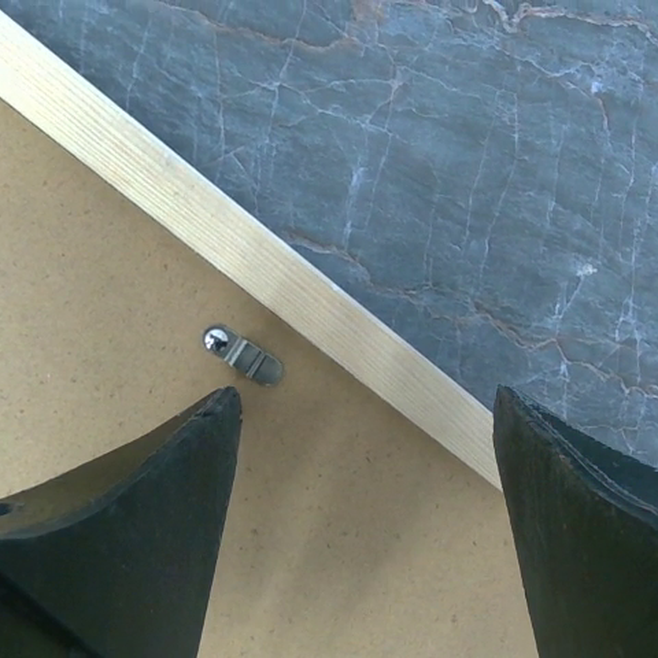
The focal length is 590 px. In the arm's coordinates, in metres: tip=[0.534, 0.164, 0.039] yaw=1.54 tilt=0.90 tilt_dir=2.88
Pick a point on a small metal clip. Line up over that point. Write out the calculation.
Small metal clip: pixel (225, 343)
Where the gripper would land: (347, 391)
Gap right in the image ≈ -0.033 m
Gap up in the image ≈ 0.014 m
Image right, in the arm's axes = (cos(yaw), sin(yaw)) = (cos(1.54), sin(1.54)) = (0.031, 1.000)
Image up, in the arm's axes = (-sin(yaw), cos(yaw)) = (-1.000, 0.031)
Move = gap right × image right + gap up × image up = -0.033 × (0.031, 1.000) + 0.014 × (-1.000, 0.031) = (-0.015, -0.033) m
Target = tip + move = (0.534, 0.164) + (-0.015, -0.033) = (0.519, 0.131) m
Length of the move = √((-0.015)² + (-0.033)²) = 0.036 m
Lined up before moving (within 0.02 m)? 0.036 ≥ 0.02, so no
